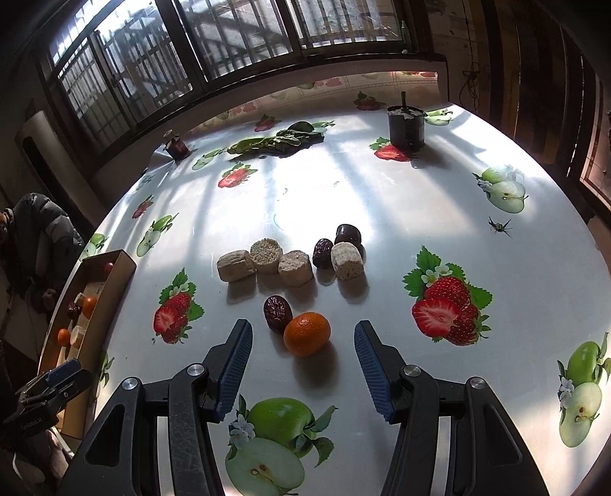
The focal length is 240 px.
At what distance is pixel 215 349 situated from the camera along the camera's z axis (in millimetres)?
92

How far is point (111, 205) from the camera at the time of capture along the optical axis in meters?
1.554

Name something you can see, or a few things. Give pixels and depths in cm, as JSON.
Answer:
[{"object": "table", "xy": [438, 237], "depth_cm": 19.5}, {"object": "red date", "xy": [278, 312], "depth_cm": 17.5}]

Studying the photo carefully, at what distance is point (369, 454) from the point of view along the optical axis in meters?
0.109

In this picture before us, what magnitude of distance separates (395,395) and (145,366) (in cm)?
24.0

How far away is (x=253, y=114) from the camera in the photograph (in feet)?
1.791

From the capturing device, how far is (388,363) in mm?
81

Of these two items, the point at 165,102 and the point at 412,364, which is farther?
the point at 165,102

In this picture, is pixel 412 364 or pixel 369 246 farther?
pixel 369 246

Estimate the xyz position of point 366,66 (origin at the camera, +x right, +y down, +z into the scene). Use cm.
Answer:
(31.6, -96.6, 81.1)

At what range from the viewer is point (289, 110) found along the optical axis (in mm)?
517

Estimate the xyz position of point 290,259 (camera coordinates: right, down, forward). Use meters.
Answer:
(-0.010, -0.004, 0.202)

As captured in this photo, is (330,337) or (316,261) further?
(316,261)

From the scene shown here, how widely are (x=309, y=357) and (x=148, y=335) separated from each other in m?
0.185

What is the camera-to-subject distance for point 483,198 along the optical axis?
0.207 m

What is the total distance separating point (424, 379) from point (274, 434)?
0.391 feet

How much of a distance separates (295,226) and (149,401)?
21.8cm

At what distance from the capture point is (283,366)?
0.537ft
